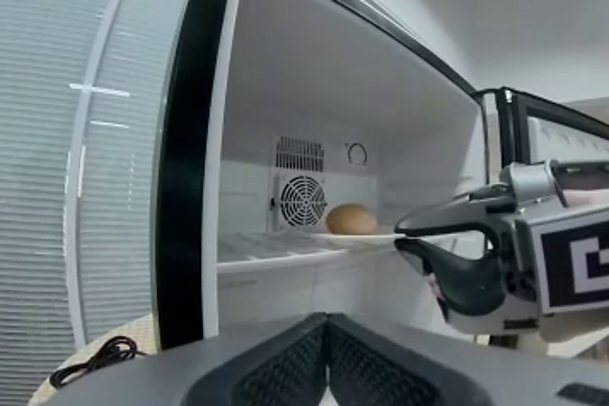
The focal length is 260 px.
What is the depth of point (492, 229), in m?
0.181
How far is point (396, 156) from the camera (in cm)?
46.4
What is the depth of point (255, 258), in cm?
18.2
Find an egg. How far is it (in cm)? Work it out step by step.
Position in the image: (352, 219)
Edge pixels: (326, 219), (376, 219)
Size in the image = 376 - 326 = 50 px
Physical size ~ 5.7 cm
Depth = focal length * physical size / size in the image = 260 * 5.7 / 50 = 29.6 cm
